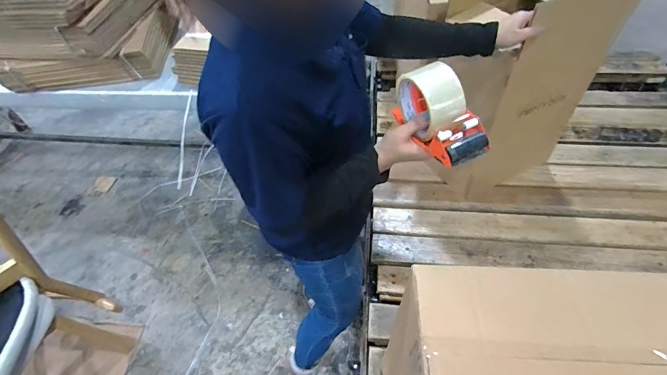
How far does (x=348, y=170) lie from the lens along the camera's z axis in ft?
1.768

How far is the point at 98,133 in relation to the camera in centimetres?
234.7

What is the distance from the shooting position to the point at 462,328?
406mm

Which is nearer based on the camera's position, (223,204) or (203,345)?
(203,345)

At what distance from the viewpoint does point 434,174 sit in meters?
1.131

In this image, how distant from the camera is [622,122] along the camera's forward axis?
1.275 m

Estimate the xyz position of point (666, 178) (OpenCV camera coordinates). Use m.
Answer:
(1.020, -0.028, 1.096)

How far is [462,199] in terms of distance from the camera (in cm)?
107.6

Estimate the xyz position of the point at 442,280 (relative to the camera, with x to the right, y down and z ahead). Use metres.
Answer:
(0.134, 0.115, 0.439)

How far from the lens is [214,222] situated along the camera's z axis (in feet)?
5.981

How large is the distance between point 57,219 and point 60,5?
1279mm

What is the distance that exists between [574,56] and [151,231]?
184.8 centimetres

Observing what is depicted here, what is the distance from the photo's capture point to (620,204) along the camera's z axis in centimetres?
103.3

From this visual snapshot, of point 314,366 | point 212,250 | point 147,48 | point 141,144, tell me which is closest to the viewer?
point 314,366

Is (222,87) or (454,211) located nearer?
(222,87)

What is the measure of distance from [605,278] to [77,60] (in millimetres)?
1670

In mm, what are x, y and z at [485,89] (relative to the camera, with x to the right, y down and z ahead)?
(347, -224, 816)

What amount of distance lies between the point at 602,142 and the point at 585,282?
3.328 ft

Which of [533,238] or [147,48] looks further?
[147,48]

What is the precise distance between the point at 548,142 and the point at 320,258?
2.555 feet

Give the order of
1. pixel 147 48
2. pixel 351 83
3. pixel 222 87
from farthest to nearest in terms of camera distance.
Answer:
pixel 147 48, pixel 351 83, pixel 222 87

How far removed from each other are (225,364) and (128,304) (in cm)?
55.7

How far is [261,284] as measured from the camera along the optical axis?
1.597m
